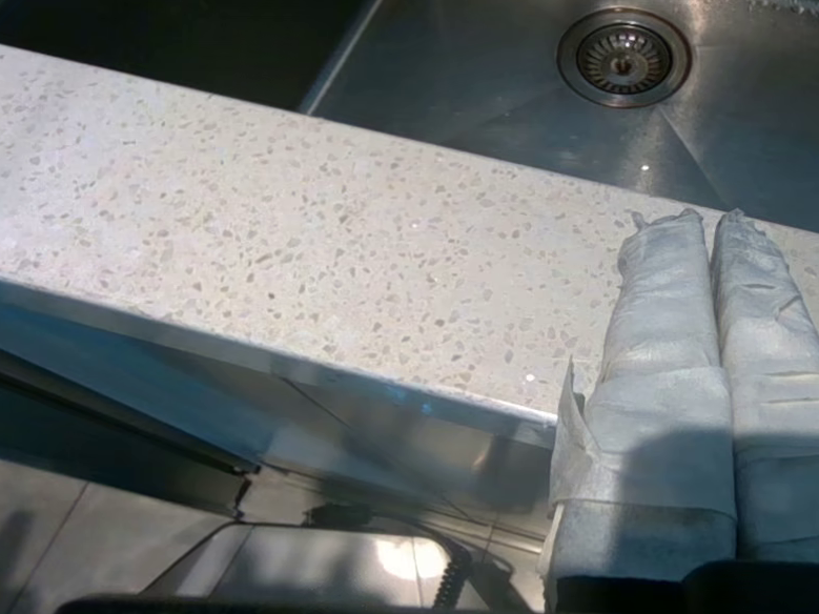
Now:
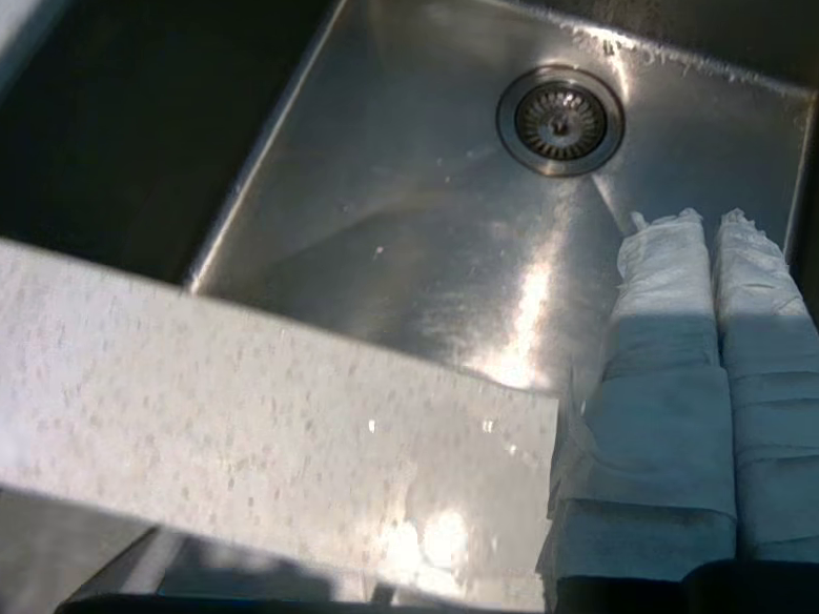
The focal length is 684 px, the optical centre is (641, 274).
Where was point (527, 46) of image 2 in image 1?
out of view
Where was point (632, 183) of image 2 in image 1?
[702, 112]
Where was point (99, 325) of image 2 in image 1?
[121, 124]
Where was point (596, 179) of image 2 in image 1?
[663, 109]
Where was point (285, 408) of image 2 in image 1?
[316, 201]
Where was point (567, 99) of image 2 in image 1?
[629, 39]
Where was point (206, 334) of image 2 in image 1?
[234, 132]
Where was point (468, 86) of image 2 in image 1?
[527, 31]
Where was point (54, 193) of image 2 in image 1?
hidden
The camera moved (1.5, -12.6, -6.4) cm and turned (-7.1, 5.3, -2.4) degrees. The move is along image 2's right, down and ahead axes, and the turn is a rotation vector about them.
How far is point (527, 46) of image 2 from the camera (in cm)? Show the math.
In image 1: out of view, so can't triangulate
Depth by eye ~ 67.1 cm
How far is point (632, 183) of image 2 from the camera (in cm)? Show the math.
In image 1: (702, 112)
Lens distortion: small
Corrected for the turn = (702, 112) rotated by (7.1, -5.3, 2.4) degrees = (648, 22)
Disparity in y = 22 - 183 = -161 px
Pixels from centre = 22 - 274 = -252 px
Depth = (focal length * move down - pixels from centre * move ahead) / disparity = (684 * (-12.6) - (-252) * (-6.4)) / (-161) = (-8618.4 - 1612.8) / (-161) = -10231.2 / (-161) = 63.5 cm
